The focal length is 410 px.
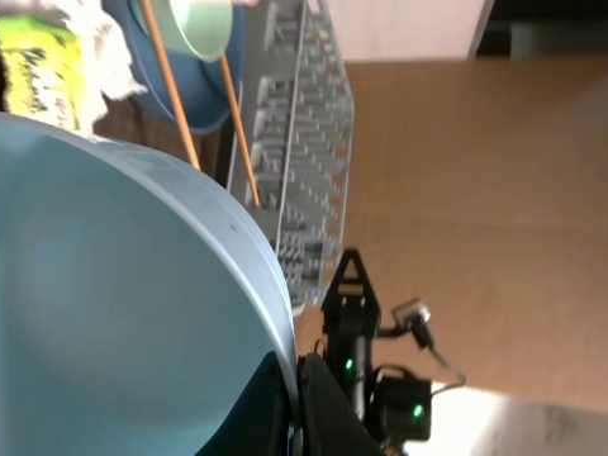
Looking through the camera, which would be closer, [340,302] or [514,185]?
[340,302]

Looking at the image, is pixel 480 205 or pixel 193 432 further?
pixel 480 205

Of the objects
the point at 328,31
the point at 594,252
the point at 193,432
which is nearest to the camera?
the point at 193,432

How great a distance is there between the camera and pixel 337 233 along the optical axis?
3.106 ft

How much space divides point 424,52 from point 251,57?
705mm

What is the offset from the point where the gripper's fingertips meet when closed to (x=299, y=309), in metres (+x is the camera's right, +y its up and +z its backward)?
(-0.006, -0.139, -0.778)

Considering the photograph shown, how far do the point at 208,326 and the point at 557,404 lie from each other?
1.082 m

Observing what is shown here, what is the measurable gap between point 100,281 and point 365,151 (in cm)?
100.3

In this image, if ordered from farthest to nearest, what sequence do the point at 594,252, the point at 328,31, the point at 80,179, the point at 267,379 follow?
the point at 594,252 > the point at 328,31 > the point at 80,179 > the point at 267,379

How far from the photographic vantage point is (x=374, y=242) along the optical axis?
3.471ft

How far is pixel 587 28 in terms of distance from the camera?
99.5 cm

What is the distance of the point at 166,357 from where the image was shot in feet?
0.442

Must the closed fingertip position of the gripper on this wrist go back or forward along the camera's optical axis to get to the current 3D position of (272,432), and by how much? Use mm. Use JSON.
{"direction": "back", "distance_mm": 35}

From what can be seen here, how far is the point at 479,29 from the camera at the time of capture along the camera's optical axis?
0.937 m

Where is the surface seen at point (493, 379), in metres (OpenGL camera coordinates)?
(0.445, -0.357, -0.976)

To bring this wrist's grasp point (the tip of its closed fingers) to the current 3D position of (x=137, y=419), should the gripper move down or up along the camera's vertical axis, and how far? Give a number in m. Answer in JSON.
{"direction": "down", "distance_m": 0.033}

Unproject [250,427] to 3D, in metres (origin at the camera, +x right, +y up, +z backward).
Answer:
(-0.008, -0.030, -0.061)

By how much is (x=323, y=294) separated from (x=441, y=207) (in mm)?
375

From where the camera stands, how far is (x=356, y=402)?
19.39 inches

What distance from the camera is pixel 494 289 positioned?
3.252ft

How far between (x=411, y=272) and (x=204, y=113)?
0.766m

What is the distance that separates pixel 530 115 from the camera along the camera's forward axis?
1.010 meters

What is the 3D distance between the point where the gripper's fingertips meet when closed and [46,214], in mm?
87

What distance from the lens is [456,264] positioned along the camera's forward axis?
3.327 feet

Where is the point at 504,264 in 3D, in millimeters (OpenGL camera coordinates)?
(478, -86, -992)

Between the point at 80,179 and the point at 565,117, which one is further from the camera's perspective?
the point at 565,117

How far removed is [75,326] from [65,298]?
0.40 inches
